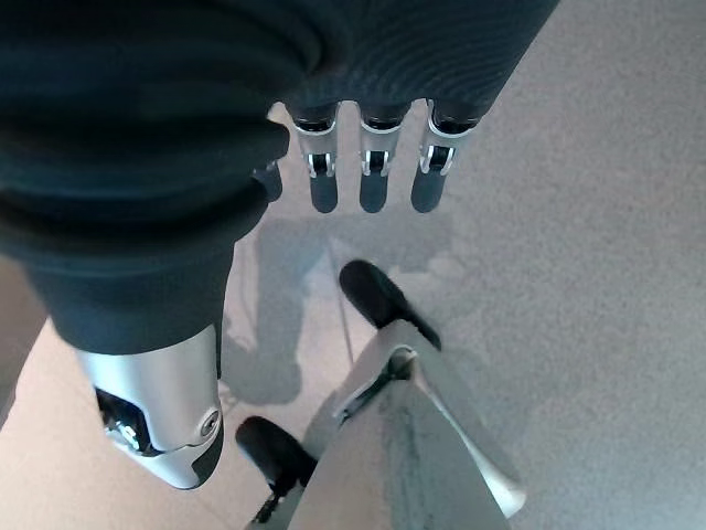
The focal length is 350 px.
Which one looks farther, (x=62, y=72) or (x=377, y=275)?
(x=377, y=275)

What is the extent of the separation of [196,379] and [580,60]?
1.976 ft

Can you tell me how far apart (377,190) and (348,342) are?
391 mm

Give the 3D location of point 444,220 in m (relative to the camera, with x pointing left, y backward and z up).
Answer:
(-0.160, -0.511, 0.089)

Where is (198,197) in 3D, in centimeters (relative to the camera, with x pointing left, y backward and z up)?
(2.6, -6.7, 1.6)

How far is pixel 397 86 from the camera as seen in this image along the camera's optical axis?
0.09 metres

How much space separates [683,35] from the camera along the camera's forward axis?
42.6 centimetres

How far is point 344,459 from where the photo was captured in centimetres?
15.8

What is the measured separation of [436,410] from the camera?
17.0 cm

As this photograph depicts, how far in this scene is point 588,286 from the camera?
47.6 cm

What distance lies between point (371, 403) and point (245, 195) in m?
0.14

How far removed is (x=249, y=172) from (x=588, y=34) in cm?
59.8

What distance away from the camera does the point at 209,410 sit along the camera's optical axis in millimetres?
114

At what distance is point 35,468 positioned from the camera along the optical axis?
731 mm

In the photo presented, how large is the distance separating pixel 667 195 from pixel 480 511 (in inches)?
20.96

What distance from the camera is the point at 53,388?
69.6 cm

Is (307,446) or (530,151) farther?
(307,446)

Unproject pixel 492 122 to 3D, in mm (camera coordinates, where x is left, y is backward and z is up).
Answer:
(-219, -486, 220)

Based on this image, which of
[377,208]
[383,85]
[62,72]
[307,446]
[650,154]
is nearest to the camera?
[62,72]

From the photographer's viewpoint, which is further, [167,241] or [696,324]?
[696,324]

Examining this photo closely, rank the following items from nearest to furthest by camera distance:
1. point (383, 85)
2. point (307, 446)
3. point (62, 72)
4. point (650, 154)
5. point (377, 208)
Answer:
point (62, 72)
point (383, 85)
point (377, 208)
point (650, 154)
point (307, 446)

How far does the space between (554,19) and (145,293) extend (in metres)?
0.62

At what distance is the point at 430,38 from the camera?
2.86 inches
